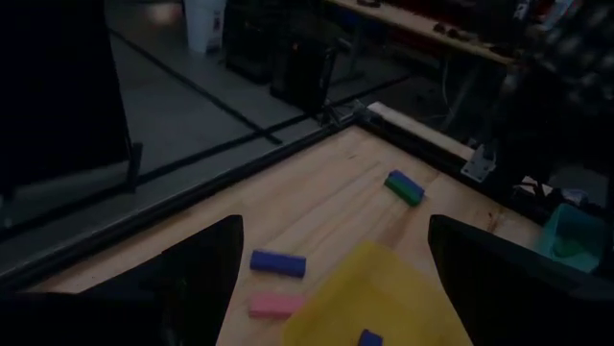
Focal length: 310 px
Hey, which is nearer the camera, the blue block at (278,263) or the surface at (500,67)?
the blue block at (278,263)
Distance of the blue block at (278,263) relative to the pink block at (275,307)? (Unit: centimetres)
6.2 cm
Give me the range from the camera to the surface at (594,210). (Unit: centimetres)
64.9 cm
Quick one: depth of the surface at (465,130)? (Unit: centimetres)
296.3 cm
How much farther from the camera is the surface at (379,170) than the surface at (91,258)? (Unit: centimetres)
27.9 cm
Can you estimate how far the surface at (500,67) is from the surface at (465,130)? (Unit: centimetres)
62.4 cm
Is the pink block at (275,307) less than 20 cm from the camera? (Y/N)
N
